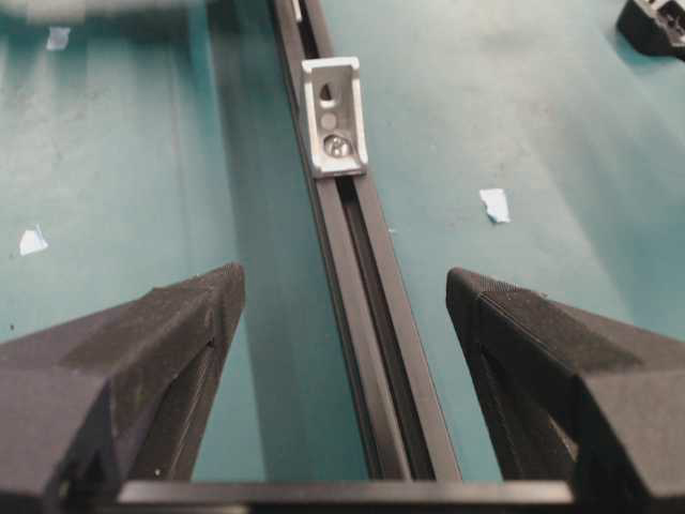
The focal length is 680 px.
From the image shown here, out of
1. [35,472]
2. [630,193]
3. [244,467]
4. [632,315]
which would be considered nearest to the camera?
[35,472]

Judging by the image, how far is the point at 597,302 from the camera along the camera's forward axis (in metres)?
0.248

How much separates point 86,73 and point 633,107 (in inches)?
10.04

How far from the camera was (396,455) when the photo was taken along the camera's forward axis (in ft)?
0.559

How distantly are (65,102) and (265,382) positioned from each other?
0.162m

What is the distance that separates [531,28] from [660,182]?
0.116m

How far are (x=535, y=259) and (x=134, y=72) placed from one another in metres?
0.195

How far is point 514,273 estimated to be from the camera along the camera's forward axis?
254 millimetres

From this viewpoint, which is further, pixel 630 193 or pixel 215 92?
pixel 215 92

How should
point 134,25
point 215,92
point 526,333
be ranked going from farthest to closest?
point 134,25 → point 215,92 → point 526,333

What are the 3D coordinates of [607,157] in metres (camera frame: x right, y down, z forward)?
(0.121, -0.041, 0.297)

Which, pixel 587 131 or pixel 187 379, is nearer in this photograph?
pixel 187 379

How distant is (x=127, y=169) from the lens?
0.898ft

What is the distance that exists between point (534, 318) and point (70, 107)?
242 mm

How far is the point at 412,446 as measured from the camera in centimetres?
17.4

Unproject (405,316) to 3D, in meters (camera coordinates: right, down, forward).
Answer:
(0.021, 0.018, 0.196)

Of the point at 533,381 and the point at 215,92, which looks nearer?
the point at 533,381

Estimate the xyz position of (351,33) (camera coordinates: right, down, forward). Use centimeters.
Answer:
(1.0, -11.0, 34.3)

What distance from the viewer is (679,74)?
1.115 ft

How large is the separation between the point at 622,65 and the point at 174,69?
0.725 feet

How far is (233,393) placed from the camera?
21.6cm

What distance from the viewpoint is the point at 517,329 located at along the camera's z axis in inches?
4.53

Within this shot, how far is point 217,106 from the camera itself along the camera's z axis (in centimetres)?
30.1
